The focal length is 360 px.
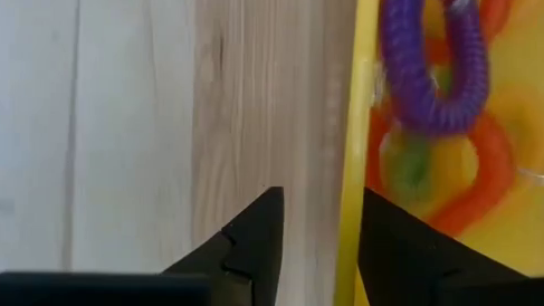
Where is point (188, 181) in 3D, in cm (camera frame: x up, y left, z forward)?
(-1.1, 3.2, 14.0)

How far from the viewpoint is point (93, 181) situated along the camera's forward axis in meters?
0.140

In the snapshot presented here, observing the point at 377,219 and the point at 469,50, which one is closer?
the point at 377,219

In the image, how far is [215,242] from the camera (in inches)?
2.71

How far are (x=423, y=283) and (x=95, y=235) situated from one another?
12.2 cm

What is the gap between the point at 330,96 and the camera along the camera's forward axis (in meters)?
0.140

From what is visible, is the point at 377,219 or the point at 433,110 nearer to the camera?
the point at 377,219

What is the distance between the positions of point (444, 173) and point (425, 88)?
41 mm

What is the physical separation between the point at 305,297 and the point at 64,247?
94 mm

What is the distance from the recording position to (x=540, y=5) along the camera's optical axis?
139 mm

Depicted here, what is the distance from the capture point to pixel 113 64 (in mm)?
139

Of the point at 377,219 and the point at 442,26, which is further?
the point at 442,26

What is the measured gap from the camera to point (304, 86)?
140 millimetres

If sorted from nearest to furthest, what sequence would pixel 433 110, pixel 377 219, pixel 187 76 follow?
1. pixel 377 219
2. pixel 433 110
3. pixel 187 76

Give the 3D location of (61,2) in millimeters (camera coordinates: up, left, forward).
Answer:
(58, 81, 139)

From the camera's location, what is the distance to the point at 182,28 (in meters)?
0.139

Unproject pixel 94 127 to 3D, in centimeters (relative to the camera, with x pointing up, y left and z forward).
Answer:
(1.0, 6.7, 13.9)

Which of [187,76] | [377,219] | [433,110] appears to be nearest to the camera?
[377,219]

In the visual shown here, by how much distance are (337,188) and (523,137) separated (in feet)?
0.255

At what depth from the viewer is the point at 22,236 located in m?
0.139

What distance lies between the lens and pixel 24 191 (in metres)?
0.139

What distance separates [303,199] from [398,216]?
0.203 ft

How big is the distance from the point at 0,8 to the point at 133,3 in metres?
0.050
